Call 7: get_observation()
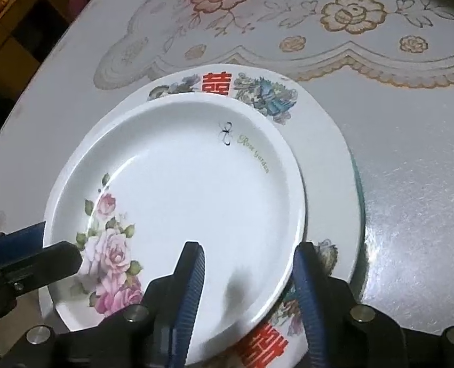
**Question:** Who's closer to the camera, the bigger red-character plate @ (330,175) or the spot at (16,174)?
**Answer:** The bigger red-character plate @ (330,175) is nearer.

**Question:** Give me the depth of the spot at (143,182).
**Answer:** Depth: 7.6 inches.

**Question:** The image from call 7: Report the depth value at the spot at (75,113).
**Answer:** Estimated at 12.8 inches.

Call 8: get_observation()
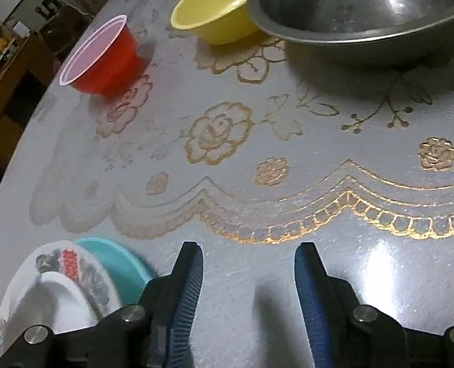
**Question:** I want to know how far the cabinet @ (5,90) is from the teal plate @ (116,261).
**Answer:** Somewhere around 112.2 inches.

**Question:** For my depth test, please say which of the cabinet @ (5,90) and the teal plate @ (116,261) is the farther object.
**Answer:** The cabinet is deeper.

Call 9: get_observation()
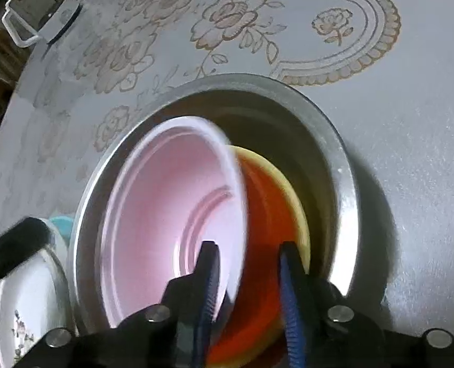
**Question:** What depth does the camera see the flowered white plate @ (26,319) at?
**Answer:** Close to 10.1 inches.

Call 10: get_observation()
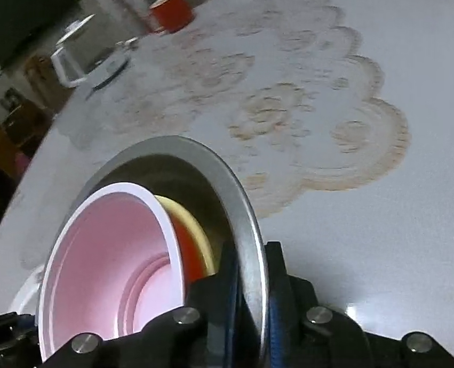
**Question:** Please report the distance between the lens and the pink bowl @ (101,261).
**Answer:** Its depth is about 7.1 inches.

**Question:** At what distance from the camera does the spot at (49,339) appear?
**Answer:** Estimated at 5.6 inches.

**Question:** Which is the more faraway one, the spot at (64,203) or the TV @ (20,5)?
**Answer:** The TV @ (20,5) is the farther one.

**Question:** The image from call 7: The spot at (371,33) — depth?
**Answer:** It's 8.3 inches away.

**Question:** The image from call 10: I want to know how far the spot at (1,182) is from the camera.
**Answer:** 102.9 inches.

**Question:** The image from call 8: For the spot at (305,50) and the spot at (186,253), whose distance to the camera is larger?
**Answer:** Looks like the spot at (305,50).

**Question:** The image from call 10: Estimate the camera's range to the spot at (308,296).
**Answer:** It's 3.6 inches away.

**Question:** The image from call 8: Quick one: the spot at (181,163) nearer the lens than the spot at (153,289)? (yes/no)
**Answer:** no

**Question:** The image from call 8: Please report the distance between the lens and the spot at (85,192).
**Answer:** Approximately 11.7 inches.

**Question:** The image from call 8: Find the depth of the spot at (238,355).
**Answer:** Somewhere near 5.9 inches.

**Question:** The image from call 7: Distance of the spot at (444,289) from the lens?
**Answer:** Depth: 4.9 inches.

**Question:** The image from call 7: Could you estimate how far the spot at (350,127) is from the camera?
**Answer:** Looks like 7.3 inches.

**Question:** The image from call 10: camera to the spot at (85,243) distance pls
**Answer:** Roughly 6.9 inches.

